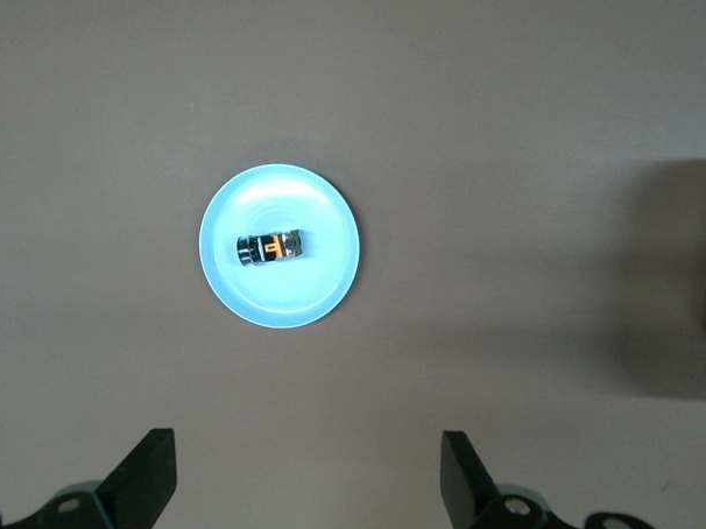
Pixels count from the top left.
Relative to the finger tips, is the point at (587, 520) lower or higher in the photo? In the photo, the point at (587, 520) appears lower than the finger tips.
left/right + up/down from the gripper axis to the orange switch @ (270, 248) Go 6.2 cm to the left and 7.2 cm up.
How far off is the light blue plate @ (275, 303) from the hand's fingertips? It measures 37.4 cm.
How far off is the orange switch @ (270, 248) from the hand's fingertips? It measures 34.8 cm.
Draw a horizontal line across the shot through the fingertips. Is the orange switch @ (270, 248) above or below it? In the shot, the orange switch @ (270, 248) is above the fingertips.
